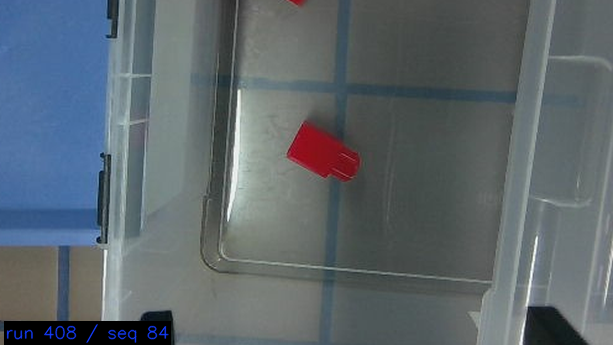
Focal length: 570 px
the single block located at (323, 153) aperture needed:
3.3 cm
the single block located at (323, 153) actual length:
5.7 cm
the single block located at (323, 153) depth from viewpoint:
45.8 cm
